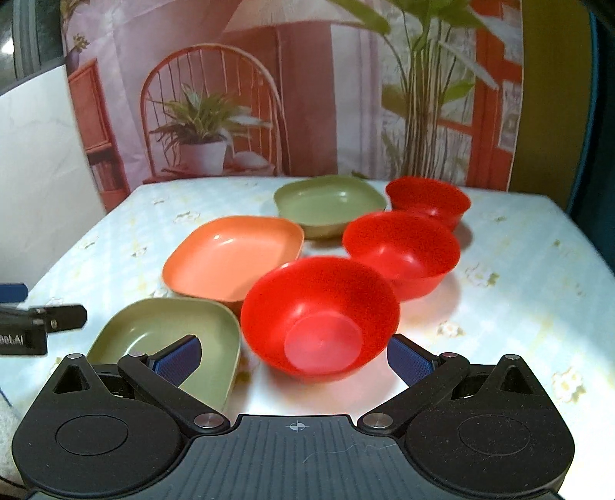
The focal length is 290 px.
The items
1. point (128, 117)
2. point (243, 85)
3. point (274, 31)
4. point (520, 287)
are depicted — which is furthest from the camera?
point (128, 117)

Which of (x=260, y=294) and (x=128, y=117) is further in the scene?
(x=128, y=117)

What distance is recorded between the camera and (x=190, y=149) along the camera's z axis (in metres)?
0.657

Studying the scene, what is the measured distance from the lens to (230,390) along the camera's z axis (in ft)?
0.619

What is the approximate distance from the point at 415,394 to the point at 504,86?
61.3 cm

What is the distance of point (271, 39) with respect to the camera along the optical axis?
0.440 m

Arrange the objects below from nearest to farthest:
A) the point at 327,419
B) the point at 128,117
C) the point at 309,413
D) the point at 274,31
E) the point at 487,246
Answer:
the point at 327,419 → the point at 309,413 → the point at 487,246 → the point at 274,31 → the point at 128,117

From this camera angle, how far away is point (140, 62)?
0.513 m

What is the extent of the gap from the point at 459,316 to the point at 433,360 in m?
0.184

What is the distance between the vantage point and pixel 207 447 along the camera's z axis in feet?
0.155

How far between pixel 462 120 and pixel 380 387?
1.711ft

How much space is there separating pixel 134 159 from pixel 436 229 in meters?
0.819

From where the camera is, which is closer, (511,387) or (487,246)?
(511,387)

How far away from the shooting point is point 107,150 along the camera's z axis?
0.714 metres

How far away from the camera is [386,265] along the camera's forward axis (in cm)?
30.0

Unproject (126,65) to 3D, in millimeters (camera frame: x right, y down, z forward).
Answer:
(-449, -539, 520)

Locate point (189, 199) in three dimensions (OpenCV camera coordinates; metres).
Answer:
(-0.202, -0.131, 0.510)

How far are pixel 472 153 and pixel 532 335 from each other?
421 millimetres

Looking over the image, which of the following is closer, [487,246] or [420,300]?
[420,300]

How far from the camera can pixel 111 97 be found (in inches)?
23.16

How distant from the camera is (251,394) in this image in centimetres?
20.7

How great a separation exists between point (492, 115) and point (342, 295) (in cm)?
50.3

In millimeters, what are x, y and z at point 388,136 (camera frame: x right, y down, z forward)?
(190, -268, 518)
